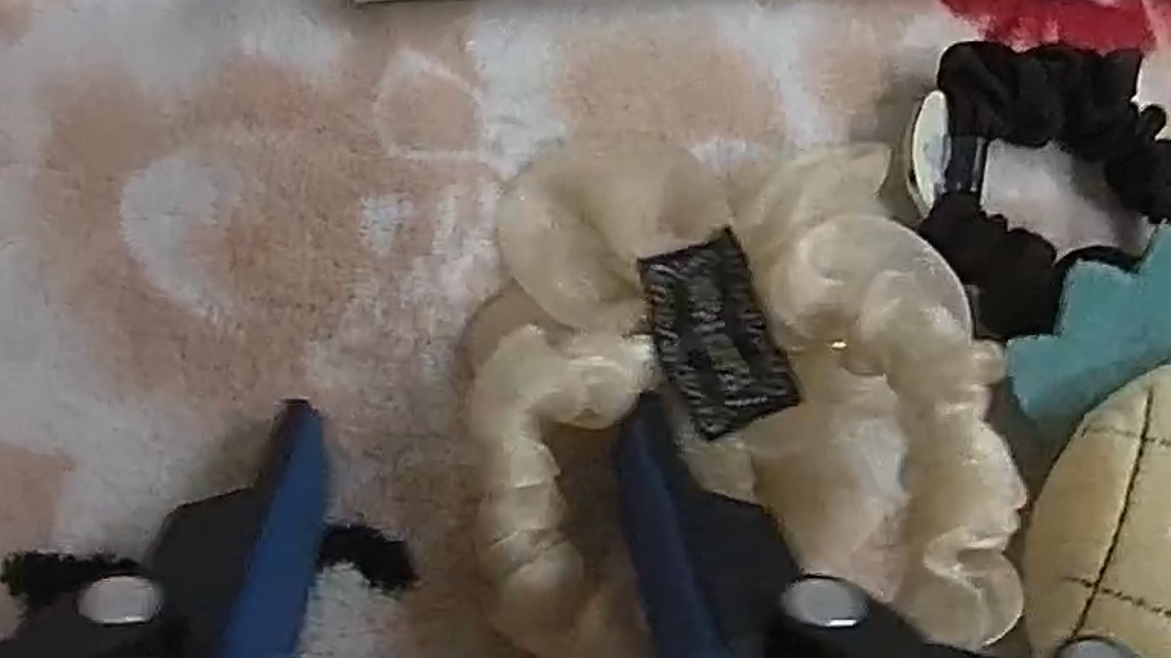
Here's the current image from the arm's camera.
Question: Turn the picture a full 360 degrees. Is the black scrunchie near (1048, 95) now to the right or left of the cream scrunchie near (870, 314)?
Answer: right

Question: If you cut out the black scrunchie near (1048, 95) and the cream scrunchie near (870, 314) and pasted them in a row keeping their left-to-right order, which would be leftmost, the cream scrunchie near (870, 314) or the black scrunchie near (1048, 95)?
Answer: the cream scrunchie

